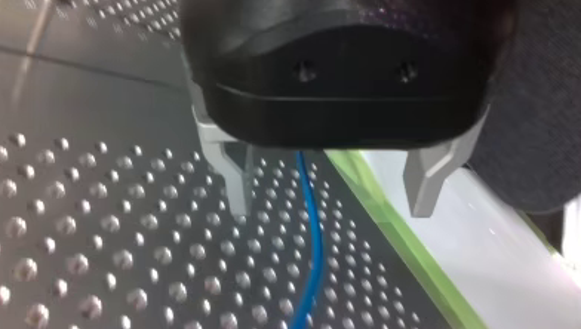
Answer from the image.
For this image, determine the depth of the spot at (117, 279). 0.194 meters.
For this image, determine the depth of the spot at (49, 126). 0.232 meters.
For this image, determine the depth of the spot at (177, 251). 0.224 meters.
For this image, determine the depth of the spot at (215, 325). 0.206 meters.
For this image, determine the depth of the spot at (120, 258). 0.202 meters.
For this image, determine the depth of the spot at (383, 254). 0.344 meters.
